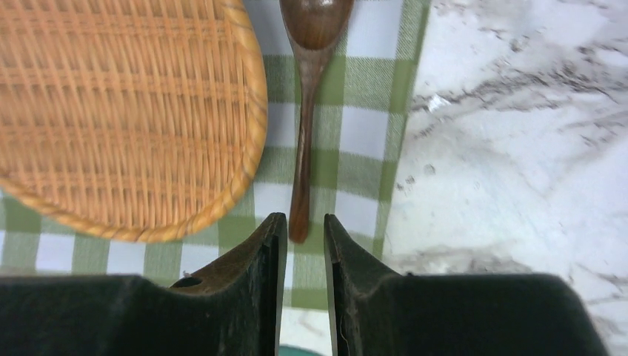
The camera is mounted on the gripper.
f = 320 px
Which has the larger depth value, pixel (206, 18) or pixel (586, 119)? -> pixel (586, 119)
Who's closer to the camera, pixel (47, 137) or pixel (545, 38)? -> pixel (545, 38)
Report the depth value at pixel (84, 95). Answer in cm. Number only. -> 16.8
